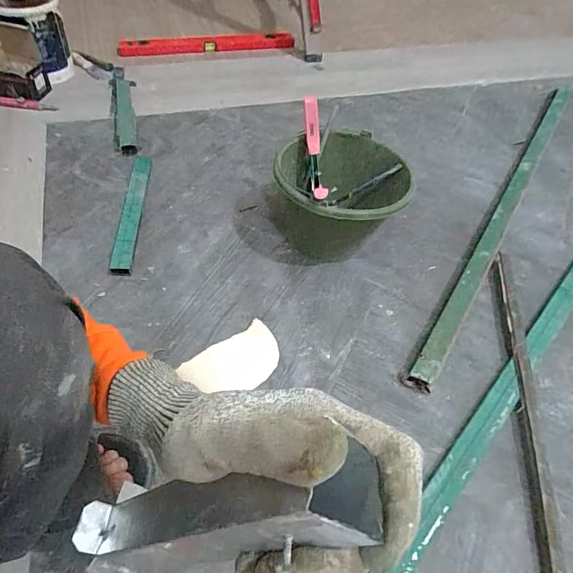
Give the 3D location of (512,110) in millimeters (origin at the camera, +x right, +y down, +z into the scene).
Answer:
(657, -519, 1323)

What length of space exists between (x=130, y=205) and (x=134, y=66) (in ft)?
2.360

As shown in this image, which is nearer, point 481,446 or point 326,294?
point 481,446

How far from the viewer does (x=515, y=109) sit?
1326mm

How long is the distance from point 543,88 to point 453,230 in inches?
31.83

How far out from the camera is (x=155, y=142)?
1.065 metres

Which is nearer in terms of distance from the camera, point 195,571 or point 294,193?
point 195,571

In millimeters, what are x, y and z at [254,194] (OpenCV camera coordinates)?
(-83, -214, 956)

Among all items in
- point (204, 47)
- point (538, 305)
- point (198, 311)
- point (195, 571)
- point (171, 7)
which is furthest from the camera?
point (171, 7)

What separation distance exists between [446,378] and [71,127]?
3.532 feet

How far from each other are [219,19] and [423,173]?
1168 millimetres

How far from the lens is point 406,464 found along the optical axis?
173 millimetres

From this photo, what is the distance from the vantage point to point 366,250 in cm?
86.5

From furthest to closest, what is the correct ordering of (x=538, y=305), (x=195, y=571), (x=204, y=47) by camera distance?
(x=204, y=47) → (x=538, y=305) → (x=195, y=571)

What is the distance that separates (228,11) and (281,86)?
0.948 meters

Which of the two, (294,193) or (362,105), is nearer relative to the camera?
(294,193)

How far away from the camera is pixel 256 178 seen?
3.276 feet

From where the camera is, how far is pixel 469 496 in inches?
22.77

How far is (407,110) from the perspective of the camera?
1295 millimetres

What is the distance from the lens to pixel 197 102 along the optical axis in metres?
1.270

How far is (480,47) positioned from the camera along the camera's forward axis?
5.320ft

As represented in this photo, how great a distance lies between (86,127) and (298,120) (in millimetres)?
588

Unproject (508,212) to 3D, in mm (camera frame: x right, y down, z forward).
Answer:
(480, -161, 971)
